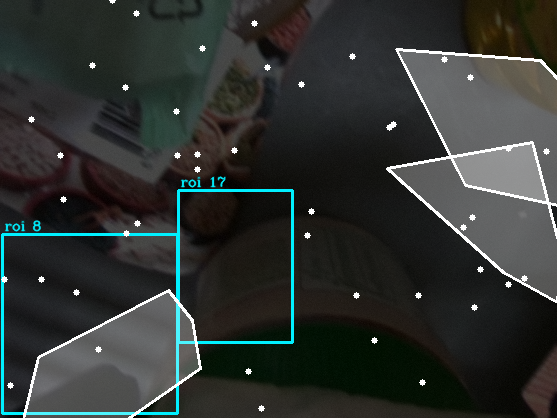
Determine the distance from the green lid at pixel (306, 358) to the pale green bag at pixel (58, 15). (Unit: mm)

67

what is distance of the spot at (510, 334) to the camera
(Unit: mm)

144

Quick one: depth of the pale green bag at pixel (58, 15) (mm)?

81

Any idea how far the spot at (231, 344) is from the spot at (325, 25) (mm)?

83

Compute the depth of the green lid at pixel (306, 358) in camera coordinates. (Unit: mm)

78

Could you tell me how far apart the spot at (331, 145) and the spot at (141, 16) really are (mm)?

66

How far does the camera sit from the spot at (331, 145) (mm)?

133

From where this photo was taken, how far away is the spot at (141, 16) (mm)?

79

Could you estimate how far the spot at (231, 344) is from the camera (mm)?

86

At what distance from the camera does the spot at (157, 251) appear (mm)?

132

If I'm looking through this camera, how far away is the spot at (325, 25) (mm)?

124

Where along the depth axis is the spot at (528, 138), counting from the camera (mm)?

130

